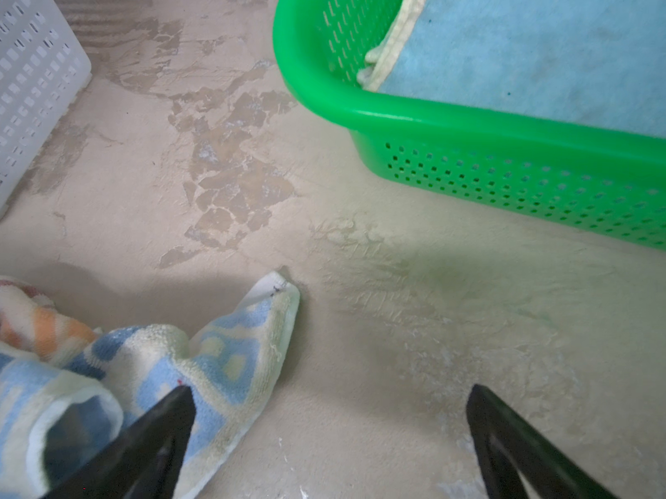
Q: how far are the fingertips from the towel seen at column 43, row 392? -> 13.5 cm
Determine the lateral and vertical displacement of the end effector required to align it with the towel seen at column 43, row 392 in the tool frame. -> left 13.0 cm, down 2.6 cm
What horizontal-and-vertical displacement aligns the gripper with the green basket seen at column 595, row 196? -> right 11.9 cm, up 5.0 cm
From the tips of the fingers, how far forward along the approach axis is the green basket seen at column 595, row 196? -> 5.8 cm
